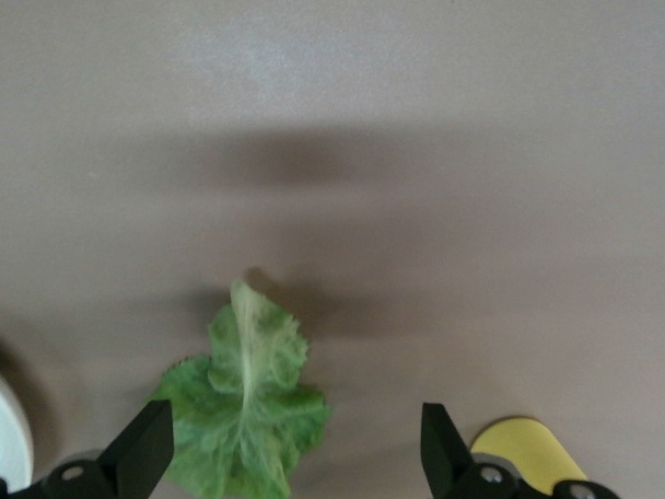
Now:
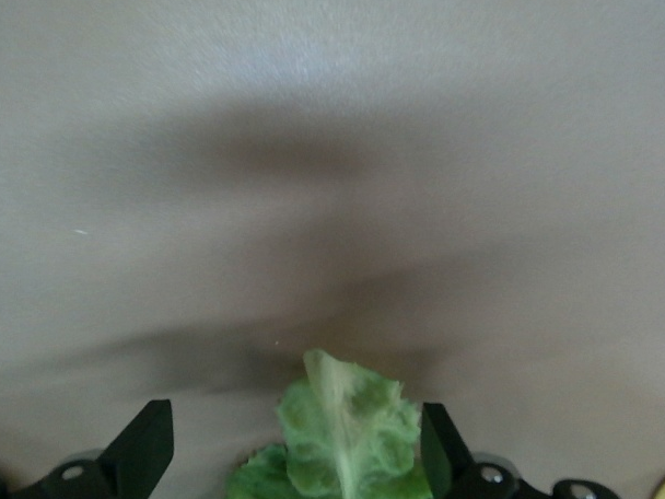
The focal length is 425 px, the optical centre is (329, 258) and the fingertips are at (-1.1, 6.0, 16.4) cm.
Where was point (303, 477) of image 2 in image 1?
[218, 378]
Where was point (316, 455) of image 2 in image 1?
[230, 364]
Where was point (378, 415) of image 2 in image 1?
[277, 338]
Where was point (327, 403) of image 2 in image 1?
[240, 319]
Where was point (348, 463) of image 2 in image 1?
[249, 367]
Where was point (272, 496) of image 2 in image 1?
[194, 392]
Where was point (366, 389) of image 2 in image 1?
[270, 315]
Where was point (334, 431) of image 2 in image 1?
[242, 341]
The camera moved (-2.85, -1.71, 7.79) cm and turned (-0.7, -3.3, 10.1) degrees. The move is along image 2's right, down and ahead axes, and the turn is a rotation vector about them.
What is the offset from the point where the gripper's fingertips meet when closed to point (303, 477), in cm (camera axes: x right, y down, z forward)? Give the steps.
Match in image 1: (218, 378)
Lens distortion: small
Without the rotation = (218, 378) rotated by (0.7, 3.3, -10.1) degrees = (266, 386)
Shift in y = 386 - 477 = -91 px
Pixels from centre = 386 - 258 = 128 px
Depth = (focal length * move down - pixels from centre * move ahead) / shift = (425 * (-1.71) - 128 * 7.79) / (-91) = (-726.75 - 997.12) / (-91) = -1723.87 / (-91) = 18.9 cm
Right of the camera = (x - centre x) * depth / focal length = (303 - 329) * 18.9 / 425 = -1.2 cm
Down from the camera = (y - centre y) * depth / focal length = (477 - 258) * 18.9 / 425 = 9.7 cm
From the fingertips = (right, down, depth) - fingertips = (-1.2, 9.7, 18.9) - (-1.1, 6.0, 16.4) = (-0.1, 3.7, 2.5) cm
Between the fingers? no
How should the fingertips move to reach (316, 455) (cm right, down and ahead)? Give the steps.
Match in image 1: (230, 364)
Lens distortion: small
Without the rotation = (230, 364) rotated by (0.7, 3.3, -10.1) degrees = (275, 371)
Shift in y = 371 - 455 = -84 px
Pixels from centre = 371 - 258 = 113 px
Depth = (focal length * move down - pixels from centre * move ahead) / shift = (425 * (-1.71) - 113 * 7.79) / (-84) = (-726.75 - 880.27) / (-84) = -1607.02 / (-84) = 19.1 cm
Right of the camera = (x - centre x) * depth / focal length = (316 - 329) * 19.1 / 425 = -0.6 cm
Down from the camera = (y - centre y) * depth / focal length = (455 - 258) * 19.1 / 425 = 8.9 cm
From the fingertips = (right, down, depth) - fingertips = (-0.6, 8.9, 19.1) - (-1.1, 6.0, 16.4) = (0.5, 2.9, 2.7) cm
Between the fingers? no
